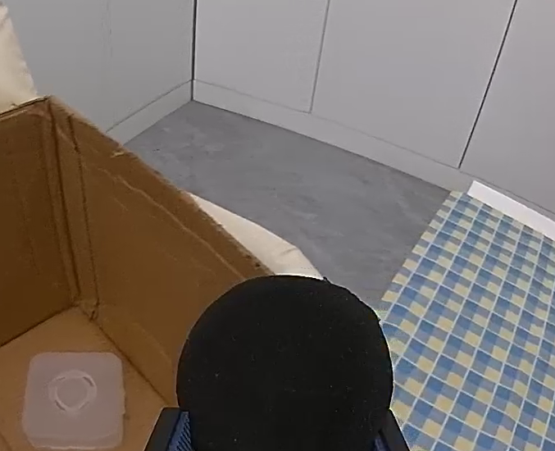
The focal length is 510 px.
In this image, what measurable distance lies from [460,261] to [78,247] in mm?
380

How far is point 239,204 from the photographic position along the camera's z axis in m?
1.29

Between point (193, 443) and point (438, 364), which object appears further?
point (438, 364)

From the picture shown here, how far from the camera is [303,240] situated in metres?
1.22

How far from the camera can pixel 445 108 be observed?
131.3 cm

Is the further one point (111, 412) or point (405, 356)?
point (405, 356)

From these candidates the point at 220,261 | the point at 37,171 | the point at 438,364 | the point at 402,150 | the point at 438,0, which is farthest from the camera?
the point at 402,150

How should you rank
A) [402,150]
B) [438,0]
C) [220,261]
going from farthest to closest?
[402,150]
[438,0]
[220,261]

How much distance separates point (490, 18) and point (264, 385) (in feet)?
4.16

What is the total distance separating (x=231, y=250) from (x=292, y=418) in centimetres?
14.0

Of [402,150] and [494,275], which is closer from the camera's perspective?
[494,275]

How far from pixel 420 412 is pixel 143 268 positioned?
240 mm

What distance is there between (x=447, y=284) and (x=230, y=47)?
1248 mm

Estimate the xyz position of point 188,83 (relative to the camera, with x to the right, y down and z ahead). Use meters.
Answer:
(-0.295, -0.487, 1.641)

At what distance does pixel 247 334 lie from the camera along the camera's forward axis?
0.379 feet

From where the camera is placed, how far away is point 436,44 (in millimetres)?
1225

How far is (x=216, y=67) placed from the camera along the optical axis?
1587mm

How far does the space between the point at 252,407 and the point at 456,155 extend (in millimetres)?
1386

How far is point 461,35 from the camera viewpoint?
46.34 inches

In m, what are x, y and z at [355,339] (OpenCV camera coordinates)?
(0.018, 0.026, 0.113)

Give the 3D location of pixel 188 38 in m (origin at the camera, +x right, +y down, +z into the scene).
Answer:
(-0.281, -0.610, 1.537)

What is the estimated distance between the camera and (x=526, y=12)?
1056 mm

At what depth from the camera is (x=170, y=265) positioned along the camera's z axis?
30.4cm
